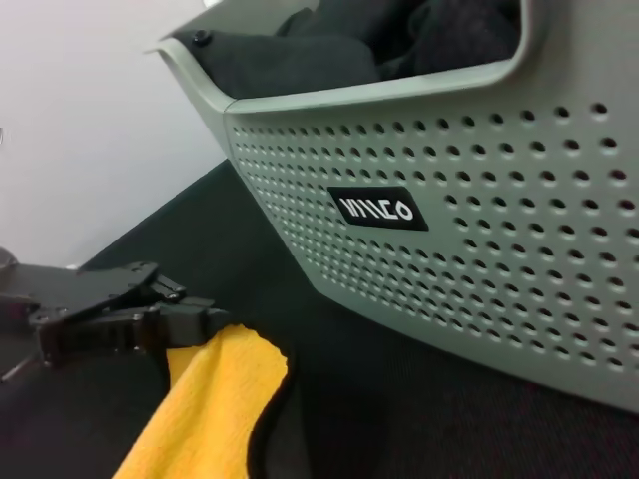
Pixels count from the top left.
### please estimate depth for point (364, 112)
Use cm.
~22.2 cm

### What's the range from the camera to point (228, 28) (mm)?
~377 mm

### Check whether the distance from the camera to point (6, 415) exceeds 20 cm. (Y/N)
Y

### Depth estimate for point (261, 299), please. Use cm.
~45.3 cm

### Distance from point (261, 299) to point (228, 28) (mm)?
~192 mm

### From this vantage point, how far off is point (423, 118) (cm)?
~20.1 cm

